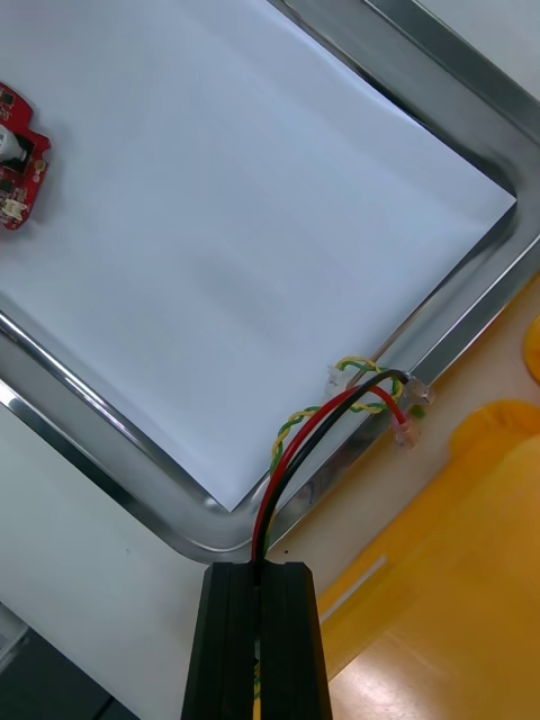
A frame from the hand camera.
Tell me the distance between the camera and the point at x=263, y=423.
240 mm

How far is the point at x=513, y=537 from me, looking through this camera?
231 mm

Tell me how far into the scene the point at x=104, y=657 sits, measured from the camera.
296 mm

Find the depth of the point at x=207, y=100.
215 mm

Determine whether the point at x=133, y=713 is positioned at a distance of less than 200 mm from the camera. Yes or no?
no

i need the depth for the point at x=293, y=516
218 mm

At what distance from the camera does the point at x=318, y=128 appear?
209 mm

